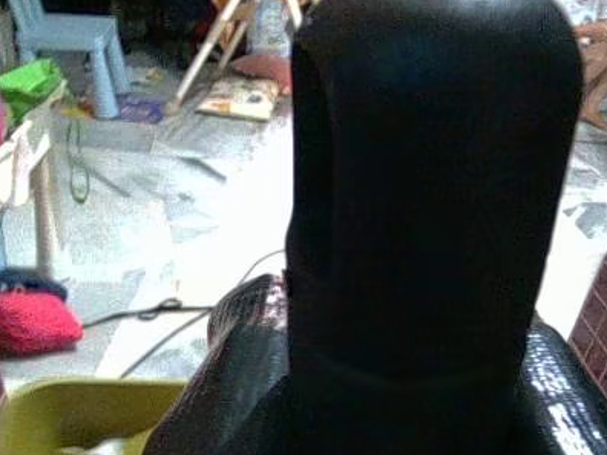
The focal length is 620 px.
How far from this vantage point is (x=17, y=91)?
109.4 cm

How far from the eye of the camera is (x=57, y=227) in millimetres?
1291

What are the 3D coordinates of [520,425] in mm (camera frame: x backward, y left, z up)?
(-62, -22, -20)

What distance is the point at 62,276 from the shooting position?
134.6 cm

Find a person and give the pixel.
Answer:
(598,14)

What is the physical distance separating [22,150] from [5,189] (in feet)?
0.244

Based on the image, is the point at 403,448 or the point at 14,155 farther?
the point at 14,155

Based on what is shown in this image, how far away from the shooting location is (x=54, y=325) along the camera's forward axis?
114.6 centimetres

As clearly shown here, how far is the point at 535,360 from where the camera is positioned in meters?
0.067

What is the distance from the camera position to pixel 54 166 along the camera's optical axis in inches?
48.77

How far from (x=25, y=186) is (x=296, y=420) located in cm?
109.3

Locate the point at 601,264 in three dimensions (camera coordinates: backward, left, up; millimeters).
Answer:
(-891, -432, -54)

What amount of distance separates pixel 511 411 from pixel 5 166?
1.085m

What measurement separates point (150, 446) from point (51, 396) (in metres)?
0.581

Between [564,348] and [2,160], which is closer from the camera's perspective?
[564,348]

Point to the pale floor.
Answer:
(212,199)

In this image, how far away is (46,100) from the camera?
1.104m

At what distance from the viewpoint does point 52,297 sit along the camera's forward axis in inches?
47.65
